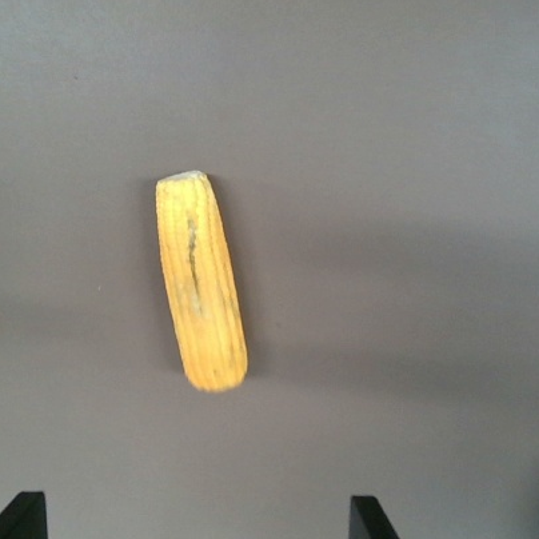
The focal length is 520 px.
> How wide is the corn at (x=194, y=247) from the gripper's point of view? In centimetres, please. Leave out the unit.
4.5
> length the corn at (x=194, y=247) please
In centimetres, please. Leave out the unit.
15.2
